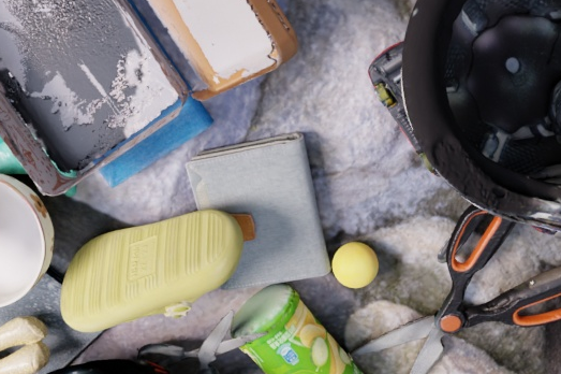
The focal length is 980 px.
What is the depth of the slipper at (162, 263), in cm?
83.8
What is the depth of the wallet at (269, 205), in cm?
84.8
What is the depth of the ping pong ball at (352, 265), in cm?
86.4
